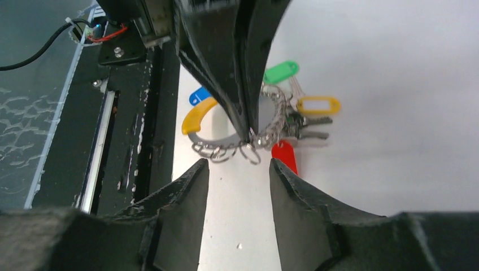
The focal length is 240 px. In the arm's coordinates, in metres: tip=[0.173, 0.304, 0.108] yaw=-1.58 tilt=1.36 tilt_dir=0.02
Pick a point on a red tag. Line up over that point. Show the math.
Red tag: at (283, 151)
Where the gripper would land: (256, 199)
Gap right in the picture ≈ 0.031 m
Gap up in the picture ≈ 0.047 m
Picture right, in the arm's axes = (cos(yaw), sin(yaw)) = (cos(-1.58), sin(-1.58)) = (-0.009, -1.000)
Picture up, in the arm's axes = (-sin(yaw), cos(yaw)) = (1.000, -0.009)
Move = gap right · picture right + gap up · picture up = 0.031 · (-0.009, -1.000) + 0.047 · (1.000, -0.009) = (0.047, -0.031) m
Target = tip + move = (0.173, 0.304) + (0.047, -0.031) = (0.220, 0.273) m
Distance to move = √(0.047² + (-0.031)²) = 0.056 m
Lined up already (within 0.02 m)? 0.056 ≥ 0.02, so no
